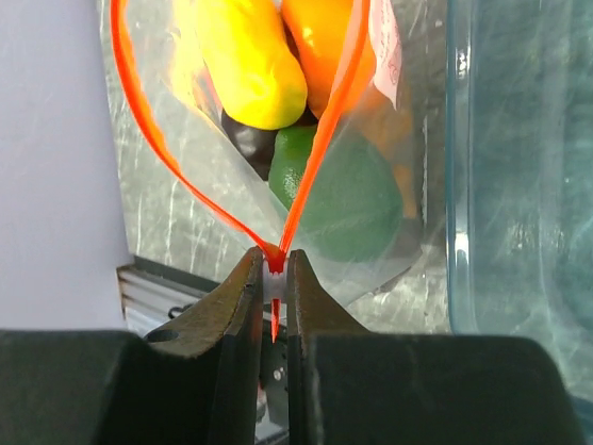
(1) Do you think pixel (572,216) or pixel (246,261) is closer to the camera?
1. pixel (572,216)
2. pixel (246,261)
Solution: 2. pixel (246,261)
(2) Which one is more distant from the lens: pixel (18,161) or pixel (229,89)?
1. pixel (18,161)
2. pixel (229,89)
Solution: 1. pixel (18,161)
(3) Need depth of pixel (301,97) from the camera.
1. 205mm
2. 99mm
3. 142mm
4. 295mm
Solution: 1. 205mm
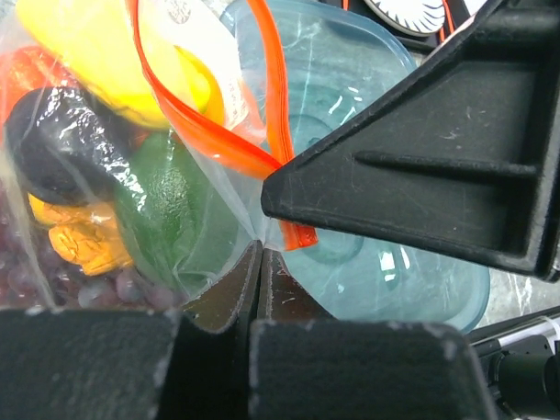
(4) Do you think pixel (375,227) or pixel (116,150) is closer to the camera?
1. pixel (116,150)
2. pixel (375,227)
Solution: 2. pixel (375,227)
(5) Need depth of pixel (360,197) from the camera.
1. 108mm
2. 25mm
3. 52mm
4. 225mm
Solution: 1. 108mm
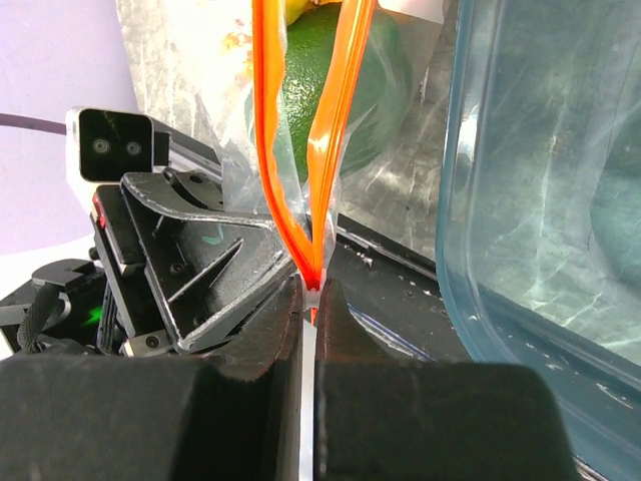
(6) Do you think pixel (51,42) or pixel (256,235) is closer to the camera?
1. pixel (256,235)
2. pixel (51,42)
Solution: 1. pixel (256,235)
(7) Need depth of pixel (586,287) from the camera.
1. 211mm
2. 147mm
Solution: 1. 211mm
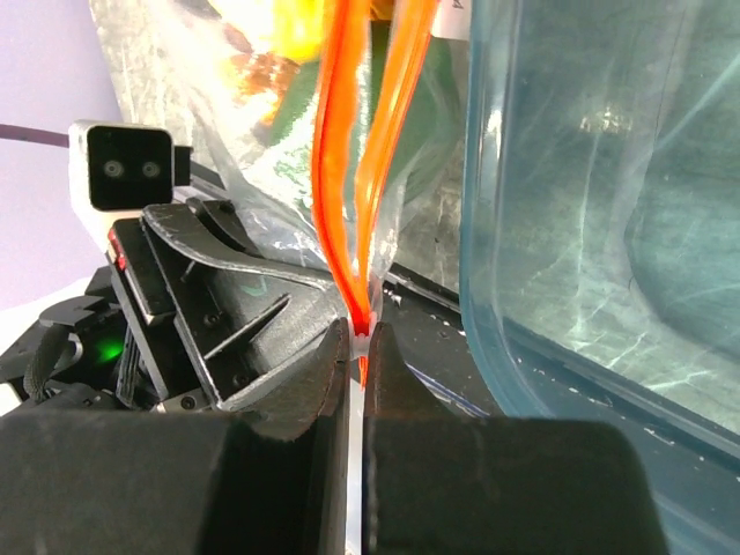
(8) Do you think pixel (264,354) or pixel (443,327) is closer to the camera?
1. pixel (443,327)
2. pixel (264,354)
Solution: 2. pixel (264,354)
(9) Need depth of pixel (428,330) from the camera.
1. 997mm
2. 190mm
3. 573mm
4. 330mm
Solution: 4. 330mm
